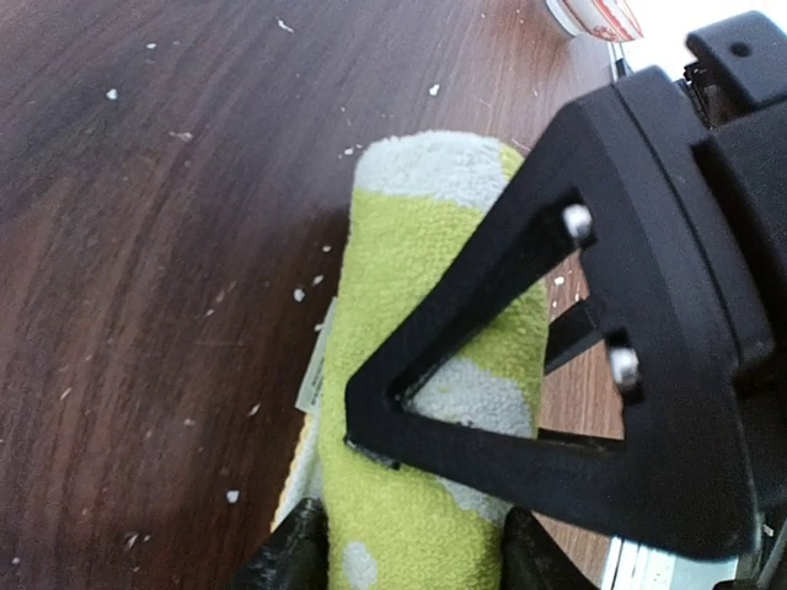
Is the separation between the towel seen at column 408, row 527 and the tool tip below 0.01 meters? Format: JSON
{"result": false}

